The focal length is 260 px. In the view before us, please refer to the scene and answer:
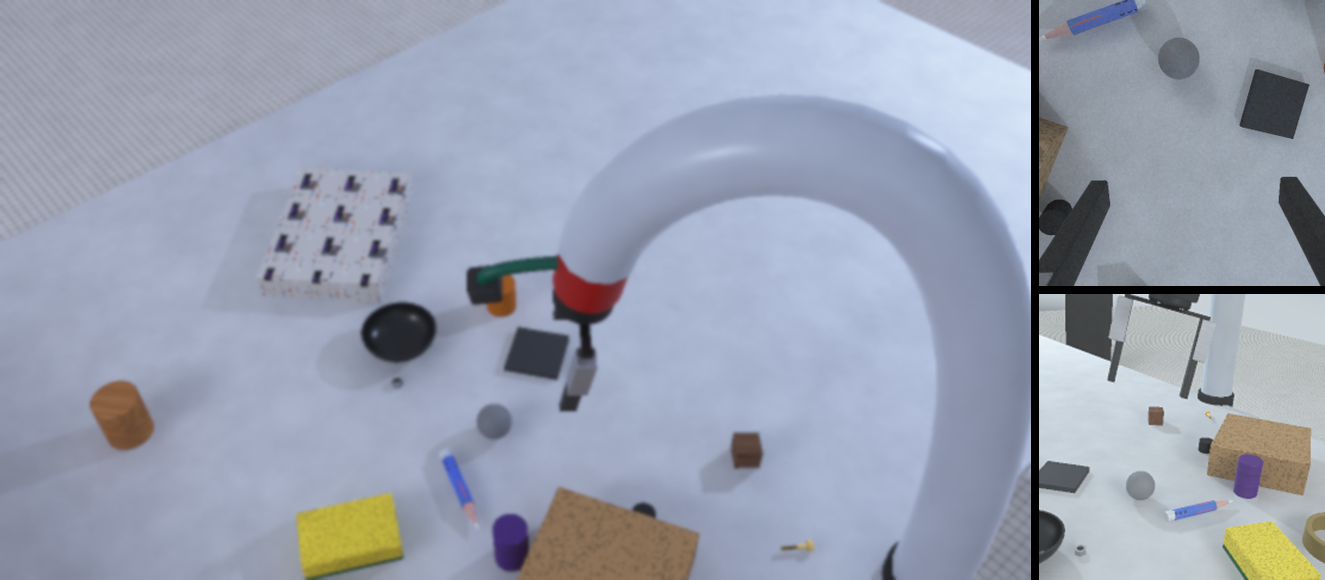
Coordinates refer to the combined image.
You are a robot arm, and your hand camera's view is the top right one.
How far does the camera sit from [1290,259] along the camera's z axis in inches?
14.83

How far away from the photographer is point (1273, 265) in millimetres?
375

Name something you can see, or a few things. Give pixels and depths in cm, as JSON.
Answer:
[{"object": "cap", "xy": [1054, 217], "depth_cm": 28.3}, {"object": "marker", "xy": [1098, 18], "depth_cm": 23.6}, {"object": "ball", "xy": [1179, 58], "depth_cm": 23.2}, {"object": "tile", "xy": [1273, 104], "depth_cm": 29.8}]

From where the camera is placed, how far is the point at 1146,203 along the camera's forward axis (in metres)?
0.318

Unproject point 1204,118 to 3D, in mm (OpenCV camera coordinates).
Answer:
(26, -30, 298)

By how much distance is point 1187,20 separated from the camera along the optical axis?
0.858 ft

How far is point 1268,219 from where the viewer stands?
13.88 inches

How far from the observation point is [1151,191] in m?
0.315

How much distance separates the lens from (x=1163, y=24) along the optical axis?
260mm

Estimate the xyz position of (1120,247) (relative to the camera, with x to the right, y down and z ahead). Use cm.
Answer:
(-7.0, 11.8, 32.9)

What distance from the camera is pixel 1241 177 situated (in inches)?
12.93
